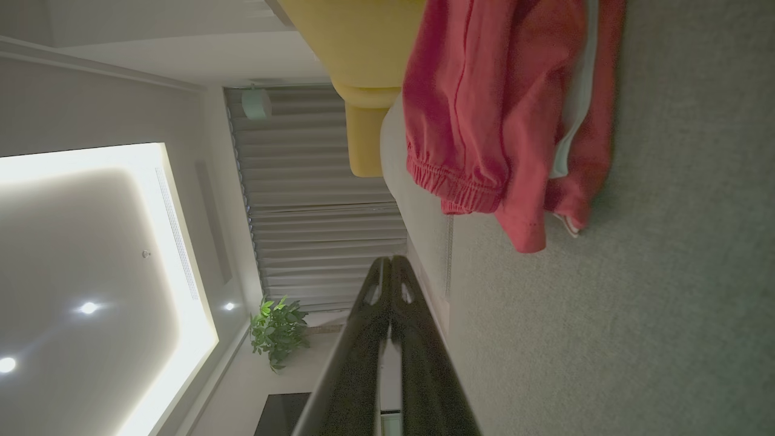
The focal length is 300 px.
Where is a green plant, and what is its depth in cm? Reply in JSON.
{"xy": [278, 330], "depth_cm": 336.1}
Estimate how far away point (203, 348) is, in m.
3.12
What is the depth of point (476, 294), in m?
0.30
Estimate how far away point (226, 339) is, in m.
3.71
